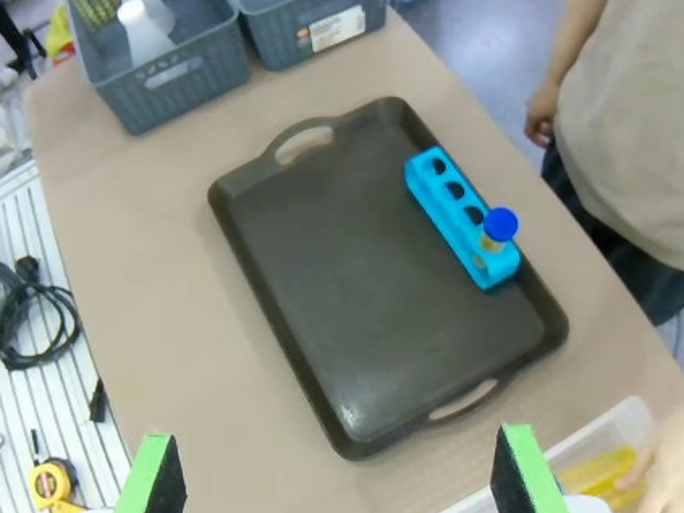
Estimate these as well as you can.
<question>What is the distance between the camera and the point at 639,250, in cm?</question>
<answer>Roughly 74.1 centimetres from the viewpoint.</answer>
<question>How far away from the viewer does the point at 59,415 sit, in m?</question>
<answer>0.786 metres.</answer>
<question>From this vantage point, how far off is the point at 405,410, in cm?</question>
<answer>Roughly 60.8 centimetres from the viewpoint.</answer>
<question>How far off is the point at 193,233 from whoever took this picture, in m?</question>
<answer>Approximately 0.733 metres.</answer>
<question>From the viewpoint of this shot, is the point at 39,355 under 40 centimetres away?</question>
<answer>no</answer>
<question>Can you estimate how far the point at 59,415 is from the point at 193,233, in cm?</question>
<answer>About 35.5 centimetres apart.</answer>
